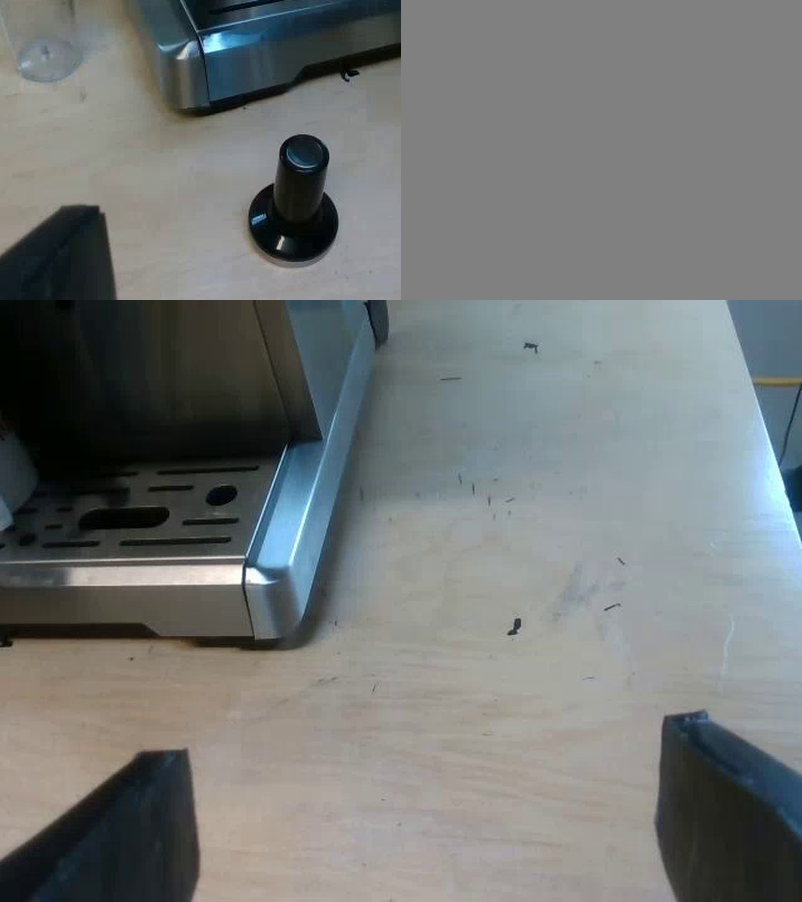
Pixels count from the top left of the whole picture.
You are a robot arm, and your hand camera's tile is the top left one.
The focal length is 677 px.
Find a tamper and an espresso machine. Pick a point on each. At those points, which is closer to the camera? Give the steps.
Tamper: pixel (297, 195), depth ≈ 33.6 cm
Espresso machine: pixel (169, 44), depth ≈ 39.4 cm
Compare the depths: 33.6 < 39.4
Answer: tamper
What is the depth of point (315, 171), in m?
0.322
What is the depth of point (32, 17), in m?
0.393
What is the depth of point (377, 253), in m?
0.374
